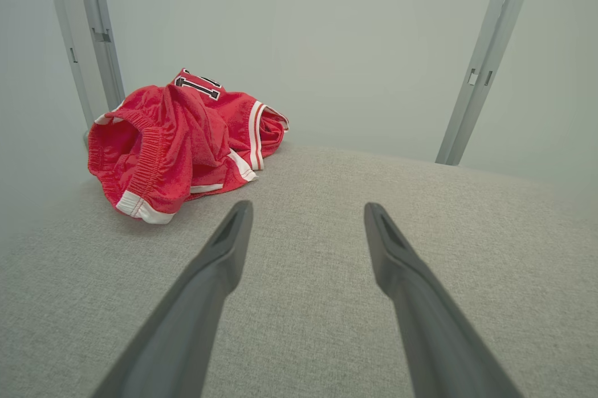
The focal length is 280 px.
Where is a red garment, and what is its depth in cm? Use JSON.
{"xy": [179, 148], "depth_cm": 26.6}
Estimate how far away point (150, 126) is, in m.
0.28
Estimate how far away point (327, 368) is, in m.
0.19
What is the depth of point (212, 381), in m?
0.18
